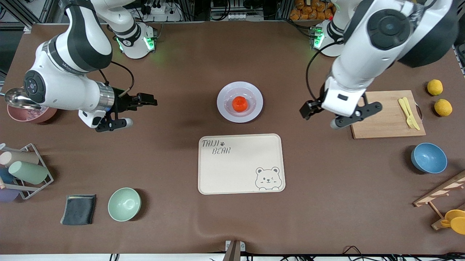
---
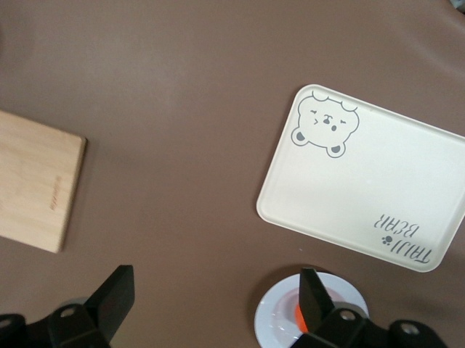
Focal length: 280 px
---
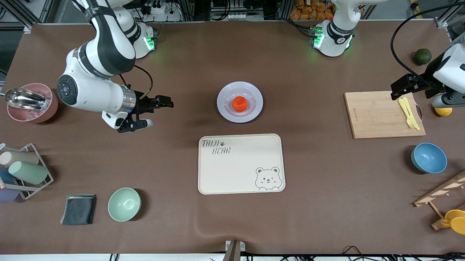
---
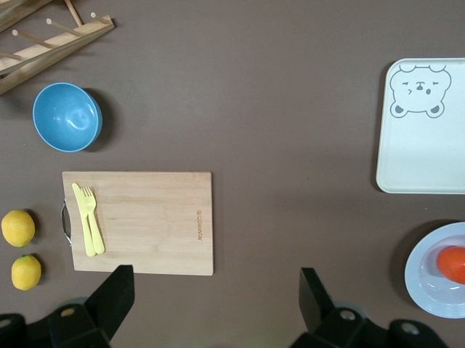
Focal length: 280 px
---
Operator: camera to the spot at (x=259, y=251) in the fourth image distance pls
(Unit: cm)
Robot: 63.6 cm
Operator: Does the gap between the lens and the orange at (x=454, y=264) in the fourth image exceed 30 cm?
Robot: yes
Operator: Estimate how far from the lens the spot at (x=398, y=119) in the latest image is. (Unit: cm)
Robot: 56.5 cm
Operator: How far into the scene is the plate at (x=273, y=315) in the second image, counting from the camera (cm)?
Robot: 56.0 cm
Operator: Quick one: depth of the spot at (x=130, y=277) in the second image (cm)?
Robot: 14.9 cm
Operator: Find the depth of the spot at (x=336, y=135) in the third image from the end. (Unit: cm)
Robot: 52.1 cm
